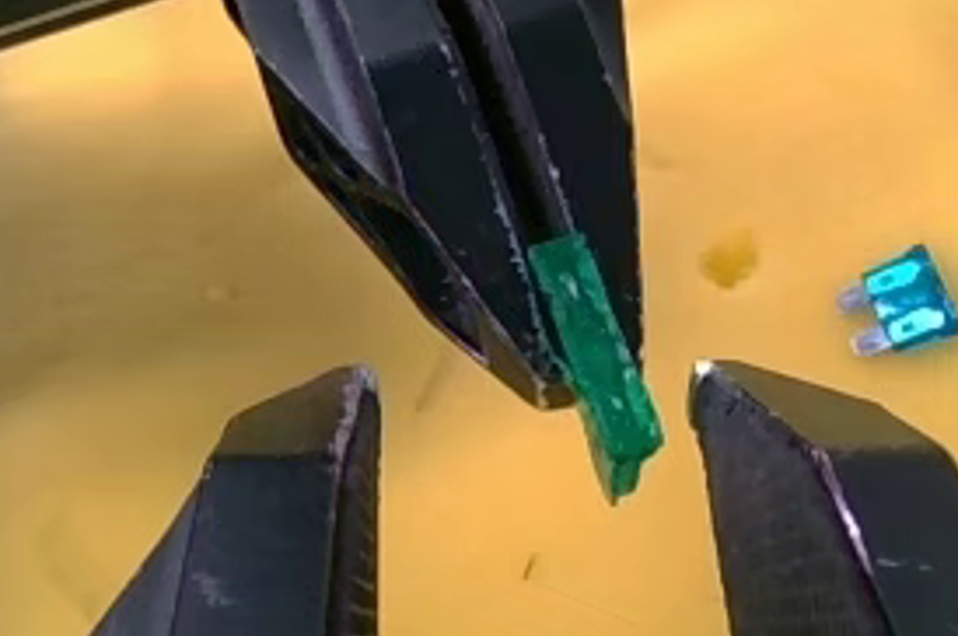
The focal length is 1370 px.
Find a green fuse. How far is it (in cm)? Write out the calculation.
Pixel: (610, 379)
Edge pixels: (559, 235), (638, 477)
Apparent size = sqrt((638 - 559)^2 + (477 - 235)^2) = 255 px
Physical size ≈ 1.9 cm
Depth = focal length * physical size / apparent size = 1370 * 1.9 / 255 = 10.2 cm
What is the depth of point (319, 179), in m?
0.125
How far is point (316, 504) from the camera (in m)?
0.075
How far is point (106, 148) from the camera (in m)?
0.343
